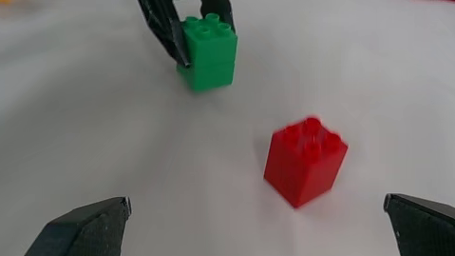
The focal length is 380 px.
* **the red cube @ (306, 157) grip opening:** 4.7 centimeters
* **the green cube @ (211, 38) width estimate:** 3.4 centimeters
* **further back: the green cube @ (211, 38) or the red cube @ (306, 157):** The green cube
